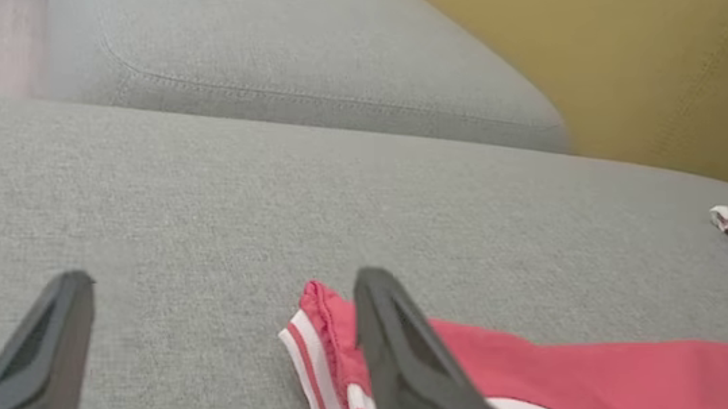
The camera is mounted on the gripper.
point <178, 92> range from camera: 58 centimetres
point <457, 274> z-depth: 34 centimetres
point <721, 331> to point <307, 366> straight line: 25 centimetres
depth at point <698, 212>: 55 centimetres
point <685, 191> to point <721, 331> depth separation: 22 centimetres
